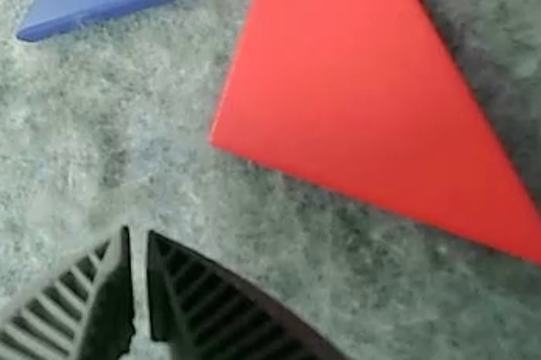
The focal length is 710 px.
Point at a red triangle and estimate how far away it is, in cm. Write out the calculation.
Position in the image: (345, 97)
Opposite edges: (241, 155), (442, 42)
Span in the image = √((442 - 241)² + (155 - 42)²) = 231 px
Actual span ≈ 3.8 cm
Distance from the camera = focal length × actual span / span in the image = 710 × 3.8 / 231 = 11.7 cm
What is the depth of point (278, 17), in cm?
12.4
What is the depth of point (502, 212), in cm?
11.0
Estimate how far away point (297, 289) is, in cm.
12.8
